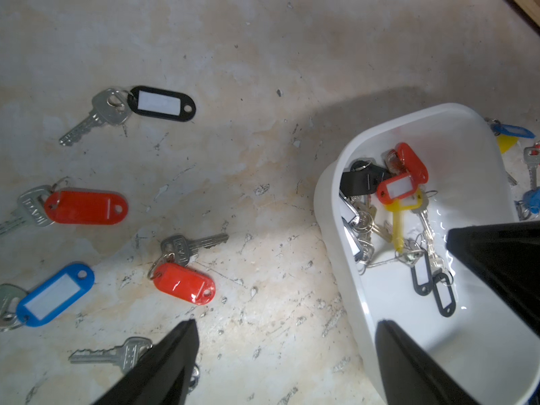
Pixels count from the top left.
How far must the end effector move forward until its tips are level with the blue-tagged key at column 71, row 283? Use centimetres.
5.7
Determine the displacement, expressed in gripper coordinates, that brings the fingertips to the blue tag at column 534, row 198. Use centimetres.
31.0 to the right; 3.9 down; 19.9 forward
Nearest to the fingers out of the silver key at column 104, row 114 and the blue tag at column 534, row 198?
silver key
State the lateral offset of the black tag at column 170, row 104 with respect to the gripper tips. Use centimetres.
10.0 to the left
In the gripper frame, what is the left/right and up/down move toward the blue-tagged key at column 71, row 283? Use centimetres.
16.0 to the left; 3.3 down
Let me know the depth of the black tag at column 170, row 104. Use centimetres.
18.3
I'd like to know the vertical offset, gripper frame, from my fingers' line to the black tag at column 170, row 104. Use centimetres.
7.2 up
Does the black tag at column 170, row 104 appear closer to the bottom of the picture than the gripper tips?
no
